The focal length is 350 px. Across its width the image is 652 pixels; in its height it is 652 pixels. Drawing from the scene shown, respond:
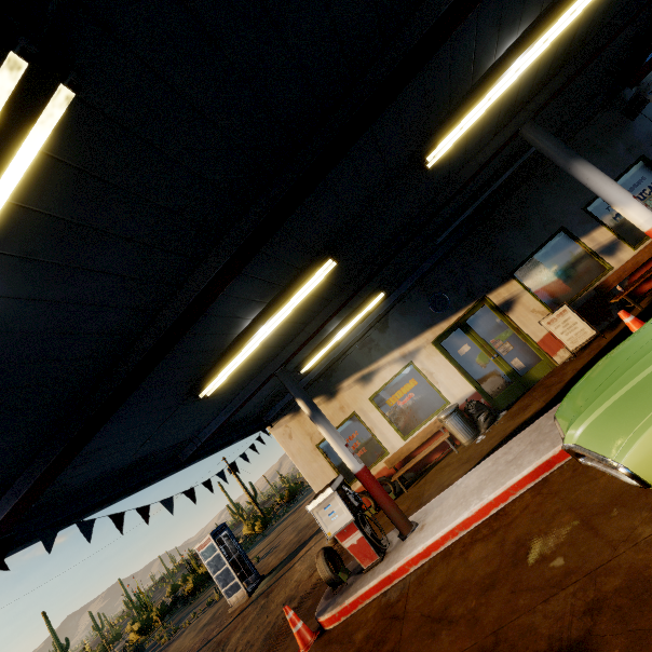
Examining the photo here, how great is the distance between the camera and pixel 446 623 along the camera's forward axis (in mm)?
3866

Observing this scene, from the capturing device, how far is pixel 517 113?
5.67 m

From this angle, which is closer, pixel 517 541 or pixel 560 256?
pixel 517 541

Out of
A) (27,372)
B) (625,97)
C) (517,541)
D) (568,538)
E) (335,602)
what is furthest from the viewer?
(625,97)

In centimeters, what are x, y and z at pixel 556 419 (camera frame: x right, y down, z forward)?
(270, 110, 399)

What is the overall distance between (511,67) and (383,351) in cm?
725

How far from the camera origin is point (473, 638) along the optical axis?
11.1 ft

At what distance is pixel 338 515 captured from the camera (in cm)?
632

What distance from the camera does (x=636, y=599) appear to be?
254cm

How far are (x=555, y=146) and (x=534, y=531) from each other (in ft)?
18.6

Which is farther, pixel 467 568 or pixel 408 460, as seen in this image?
pixel 408 460

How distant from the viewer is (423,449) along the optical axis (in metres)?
9.73

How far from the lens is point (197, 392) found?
17.4ft

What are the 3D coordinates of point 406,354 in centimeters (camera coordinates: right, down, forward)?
(234, 84, 998)

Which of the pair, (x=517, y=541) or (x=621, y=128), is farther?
(x=621, y=128)

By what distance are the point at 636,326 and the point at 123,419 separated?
24.7 feet

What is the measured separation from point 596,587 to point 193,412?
5.85 meters

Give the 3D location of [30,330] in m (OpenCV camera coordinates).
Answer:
(-2.13, 0.04, 2.54)

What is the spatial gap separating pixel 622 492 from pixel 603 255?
7114 millimetres

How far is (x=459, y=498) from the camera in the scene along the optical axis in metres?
5.89

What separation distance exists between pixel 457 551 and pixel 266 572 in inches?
510

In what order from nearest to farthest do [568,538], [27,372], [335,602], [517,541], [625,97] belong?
[27,372]
[568,538]
[517,541]
[335,602]
[625,97]

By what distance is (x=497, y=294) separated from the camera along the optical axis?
9.22 m
